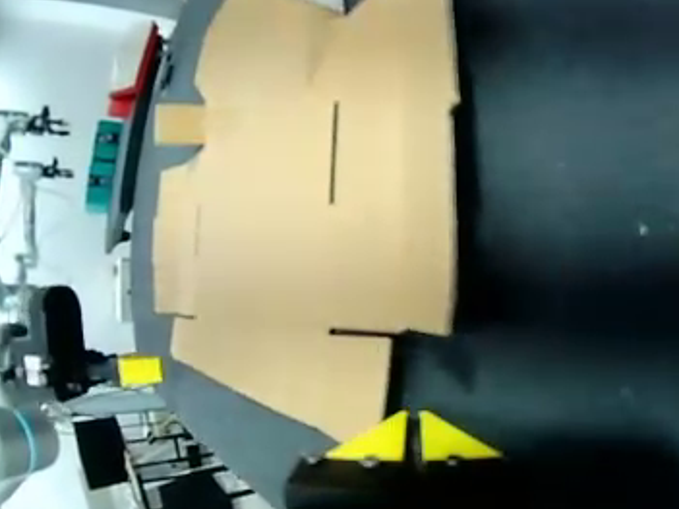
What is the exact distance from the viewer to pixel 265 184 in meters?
0.21

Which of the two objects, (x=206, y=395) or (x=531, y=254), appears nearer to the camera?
(x=531, y=254)

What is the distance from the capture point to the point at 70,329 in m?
0.35

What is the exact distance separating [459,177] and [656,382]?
75mm

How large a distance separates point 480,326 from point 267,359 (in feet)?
0.41

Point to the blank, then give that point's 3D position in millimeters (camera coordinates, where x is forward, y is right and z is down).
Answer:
[312,208], at (170, -12, -19)

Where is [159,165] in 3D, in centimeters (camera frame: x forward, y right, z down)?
(53.0, -26.0, -12.5)

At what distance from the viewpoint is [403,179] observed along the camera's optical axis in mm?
118

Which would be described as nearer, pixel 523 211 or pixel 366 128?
pixel 523 211

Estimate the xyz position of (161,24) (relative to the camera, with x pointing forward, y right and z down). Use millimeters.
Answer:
(2904, -1649, -1983)

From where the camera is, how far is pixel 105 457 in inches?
62.67

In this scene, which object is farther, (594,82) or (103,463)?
(103,463)

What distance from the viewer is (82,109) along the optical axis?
104.99 inches

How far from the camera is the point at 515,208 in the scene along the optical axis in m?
0.10

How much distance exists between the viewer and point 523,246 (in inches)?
3.63

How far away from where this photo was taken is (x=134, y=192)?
1260 millimetres

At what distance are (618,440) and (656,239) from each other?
46 millimetres

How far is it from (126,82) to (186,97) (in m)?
1.08
